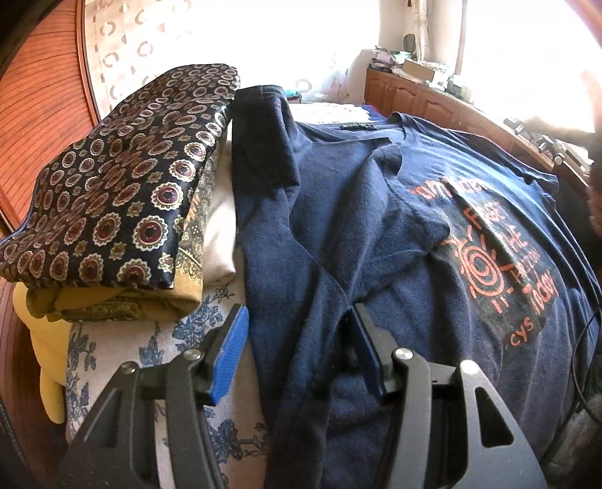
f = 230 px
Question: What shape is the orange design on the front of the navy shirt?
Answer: It is a round spiral with short rays around it, like a sun.

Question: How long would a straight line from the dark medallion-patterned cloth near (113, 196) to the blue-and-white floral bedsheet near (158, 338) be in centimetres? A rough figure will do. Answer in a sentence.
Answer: A straight line from the dark medallion-patterned cloth near (113, 196) to the blue-and-white floral bedsheet near (158, 338) would be 9 centimeters long.

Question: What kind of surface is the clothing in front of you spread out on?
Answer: A bed with a floral sheet

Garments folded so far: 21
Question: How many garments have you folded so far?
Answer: 21 garments

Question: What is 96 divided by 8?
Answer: 96 divided by 8 is 12.

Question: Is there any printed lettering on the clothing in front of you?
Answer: Yes, there is.

